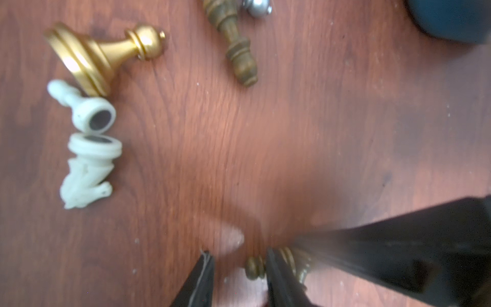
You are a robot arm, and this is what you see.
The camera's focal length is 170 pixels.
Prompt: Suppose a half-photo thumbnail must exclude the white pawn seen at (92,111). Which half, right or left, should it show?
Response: Right

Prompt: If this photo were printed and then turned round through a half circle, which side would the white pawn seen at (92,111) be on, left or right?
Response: Right

